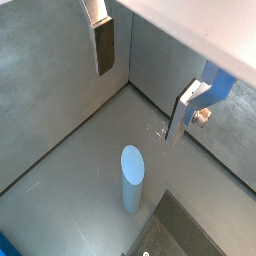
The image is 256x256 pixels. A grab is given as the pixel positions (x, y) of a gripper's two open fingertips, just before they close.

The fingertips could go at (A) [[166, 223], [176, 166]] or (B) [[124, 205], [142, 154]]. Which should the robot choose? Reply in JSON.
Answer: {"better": "B", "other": "misses"}

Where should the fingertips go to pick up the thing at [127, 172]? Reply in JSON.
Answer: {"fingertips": [[114, 177], [149, 177]]}

